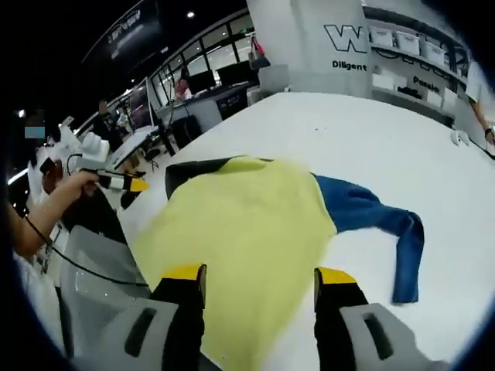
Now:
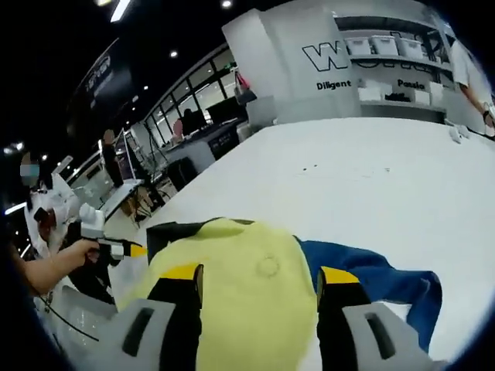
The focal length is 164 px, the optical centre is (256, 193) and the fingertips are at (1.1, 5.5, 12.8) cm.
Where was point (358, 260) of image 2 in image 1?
[357, 193]
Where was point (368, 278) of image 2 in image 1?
[365, 207]
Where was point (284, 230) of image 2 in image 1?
[303, 168]
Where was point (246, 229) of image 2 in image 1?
[267, 166]
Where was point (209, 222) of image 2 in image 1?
[232, 158]
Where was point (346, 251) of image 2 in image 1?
[349, 186]
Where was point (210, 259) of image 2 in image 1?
[233, 189]
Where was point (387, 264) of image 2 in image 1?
[379, 202]
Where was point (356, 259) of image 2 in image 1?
[356, 191]
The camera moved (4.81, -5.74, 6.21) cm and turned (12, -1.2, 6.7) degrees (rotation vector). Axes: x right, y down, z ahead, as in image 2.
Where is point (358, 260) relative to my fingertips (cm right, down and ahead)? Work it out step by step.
Same point in image 1: (357, 193)
Lens distortion: too large to triangulate
Depth ~ 17.3 cm
Right of the camera ~ 13.6 cm
Down from the camera ~ 9.0 cm
Offset = (right, down, depth) - fingertips = (13.6, 9.0, 17.3) - (1.1, 5.5, 12.8) = (12.5, 3.5, 4.5) cm
Would the fingertips close on that exact spot? no
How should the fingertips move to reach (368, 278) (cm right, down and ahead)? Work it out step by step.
Same point in image 1: (365, 207)
Lens distortion: too large to triangulate
Depth ~ 14.9 cm
Right of the camera ~ 14.1 cm
Down from the camera ~ 10.8 cm
Offset = (right, down, depth) - fingertips = (14.1, 10.8, 14.9) - (1.1, 5.5, 12.8) = (13.0, 5.3, 2.1) cm
Would the fingertips close on that exact spot? no
